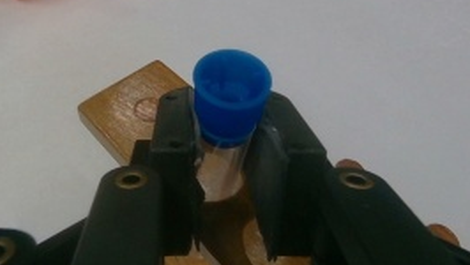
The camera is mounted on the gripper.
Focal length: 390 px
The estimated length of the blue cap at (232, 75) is 0.8 in.
